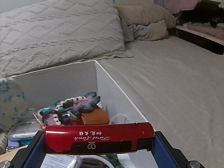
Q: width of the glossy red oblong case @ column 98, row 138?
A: 2.1 centimetres or so.
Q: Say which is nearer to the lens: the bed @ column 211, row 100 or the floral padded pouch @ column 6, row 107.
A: The floral padded pouch is closer.
